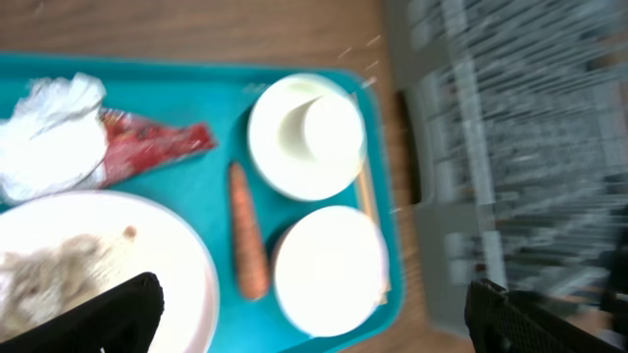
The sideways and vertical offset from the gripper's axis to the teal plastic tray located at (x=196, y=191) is 10.9 centimetres left and 7.0 centimetres down.
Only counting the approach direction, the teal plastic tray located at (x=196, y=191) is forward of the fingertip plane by 18.8 centimetres.
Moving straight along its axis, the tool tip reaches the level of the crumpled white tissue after 13.5 centimetres.
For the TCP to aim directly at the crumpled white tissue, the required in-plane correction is 18.1 centimetres left and 0.2 centimetres up.
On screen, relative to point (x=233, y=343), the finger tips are higher.
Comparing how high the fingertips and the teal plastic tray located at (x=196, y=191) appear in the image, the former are lower.
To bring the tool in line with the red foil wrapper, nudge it left.
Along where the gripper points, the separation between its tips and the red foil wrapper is 17.7 centimetres.
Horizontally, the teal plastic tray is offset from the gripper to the left.
